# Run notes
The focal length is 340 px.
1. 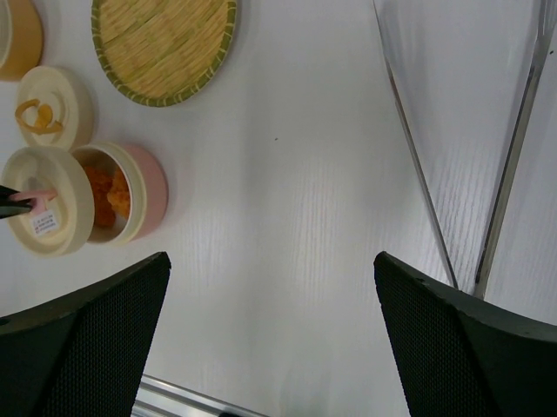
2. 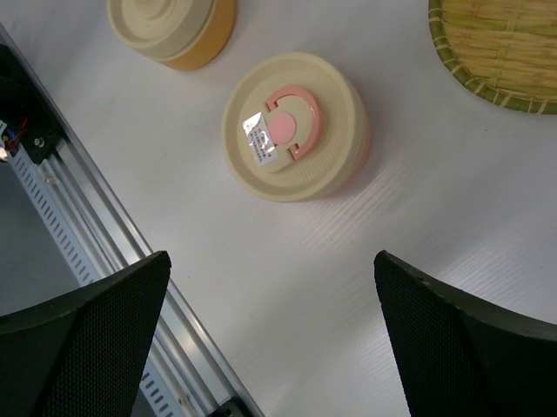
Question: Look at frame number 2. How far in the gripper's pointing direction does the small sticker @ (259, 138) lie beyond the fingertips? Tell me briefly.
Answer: 13.8 centimetres in the pointing direction.

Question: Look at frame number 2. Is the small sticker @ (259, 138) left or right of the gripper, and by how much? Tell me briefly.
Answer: Estimate: 1.1 centimetres left.

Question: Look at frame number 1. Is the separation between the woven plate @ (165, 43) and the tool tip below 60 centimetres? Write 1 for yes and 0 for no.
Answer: 1

